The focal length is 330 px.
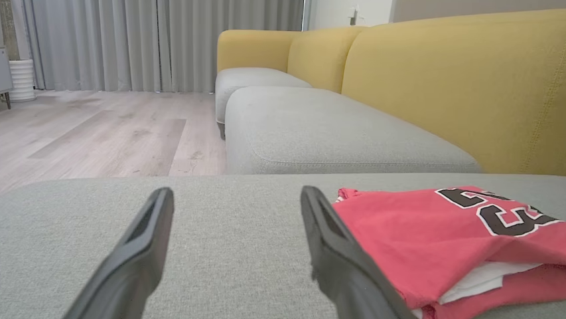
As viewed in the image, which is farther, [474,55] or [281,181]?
[474,55]

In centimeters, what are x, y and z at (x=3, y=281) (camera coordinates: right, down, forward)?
(-23.5, 10.3, 23.4)

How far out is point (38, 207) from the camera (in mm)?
357

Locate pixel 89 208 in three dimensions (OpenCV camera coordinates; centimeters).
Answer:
(-23.0, 5.8, 35.6)

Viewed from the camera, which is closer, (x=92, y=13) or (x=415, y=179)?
(x=415, y=179)

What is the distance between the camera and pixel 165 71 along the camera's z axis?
137.63 inches

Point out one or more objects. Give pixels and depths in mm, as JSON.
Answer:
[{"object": "garment", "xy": [448, 243], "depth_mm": 277}]

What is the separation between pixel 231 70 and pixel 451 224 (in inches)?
98.23

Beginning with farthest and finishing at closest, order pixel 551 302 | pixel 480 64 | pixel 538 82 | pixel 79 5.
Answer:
pixel 79 5, pixel 480 64, pixel 538 82, pixel 551 302

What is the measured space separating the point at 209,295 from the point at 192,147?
159.3 cm

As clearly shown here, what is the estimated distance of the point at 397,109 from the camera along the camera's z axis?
1.240 metres

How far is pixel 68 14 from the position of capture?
3.104 meters

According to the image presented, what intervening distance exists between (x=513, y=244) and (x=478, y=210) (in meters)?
0.060

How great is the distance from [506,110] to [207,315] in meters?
0.835

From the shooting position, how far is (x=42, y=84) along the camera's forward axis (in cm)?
323.7

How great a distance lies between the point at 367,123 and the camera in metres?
0.919

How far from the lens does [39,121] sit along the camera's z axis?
204.7 centimetres

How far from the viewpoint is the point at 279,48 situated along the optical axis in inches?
110.52
